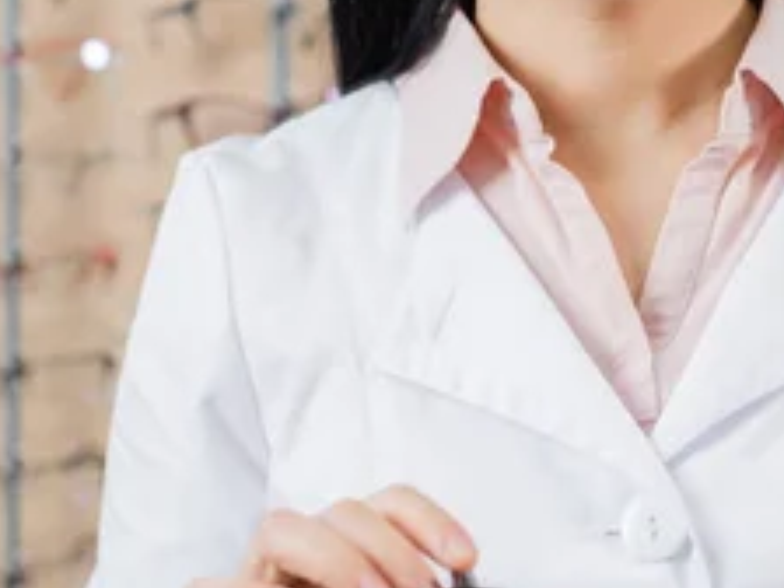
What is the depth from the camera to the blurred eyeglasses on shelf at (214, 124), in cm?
223.2
